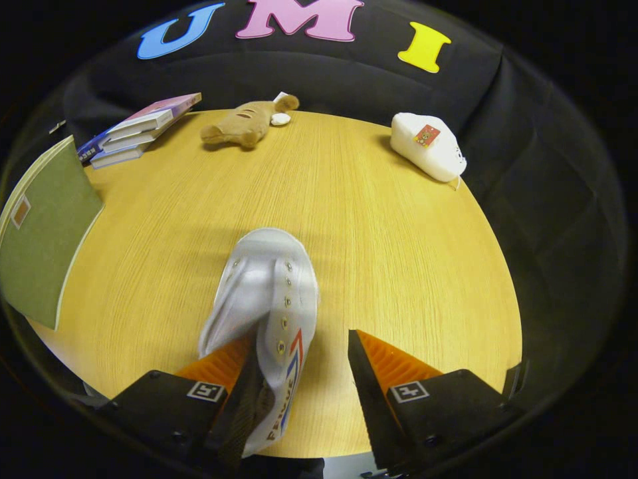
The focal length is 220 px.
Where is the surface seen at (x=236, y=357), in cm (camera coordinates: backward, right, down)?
(-9.9, -4.6, 7.6)

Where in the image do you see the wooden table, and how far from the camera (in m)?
(402, 266), 0.260 m

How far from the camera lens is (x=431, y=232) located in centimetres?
30.7

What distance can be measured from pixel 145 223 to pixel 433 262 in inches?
16.09

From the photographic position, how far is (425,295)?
0.24 m

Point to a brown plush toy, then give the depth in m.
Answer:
[246, 123], 0.333 m

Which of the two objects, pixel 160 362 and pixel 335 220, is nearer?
pixel 160 362

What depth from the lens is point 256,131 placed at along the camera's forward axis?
345 millimetres

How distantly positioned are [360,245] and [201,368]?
22.8 cm

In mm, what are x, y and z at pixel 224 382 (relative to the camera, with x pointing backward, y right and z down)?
(-73, -44, 76)

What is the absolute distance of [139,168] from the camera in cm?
30.4

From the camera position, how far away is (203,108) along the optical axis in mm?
525

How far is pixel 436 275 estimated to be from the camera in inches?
10.23

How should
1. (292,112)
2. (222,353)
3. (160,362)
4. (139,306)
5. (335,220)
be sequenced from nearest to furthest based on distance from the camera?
(222,353) < (160,362) < (139,306) < (335,220) < (292,112)

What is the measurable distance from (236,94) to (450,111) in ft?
2.41

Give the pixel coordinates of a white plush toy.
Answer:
(428, 146)

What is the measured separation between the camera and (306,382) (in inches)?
6.37

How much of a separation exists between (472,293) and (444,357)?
118 mm

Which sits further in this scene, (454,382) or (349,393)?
(349,393)

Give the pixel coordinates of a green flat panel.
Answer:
(43, 233)

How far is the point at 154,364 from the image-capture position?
137 mm
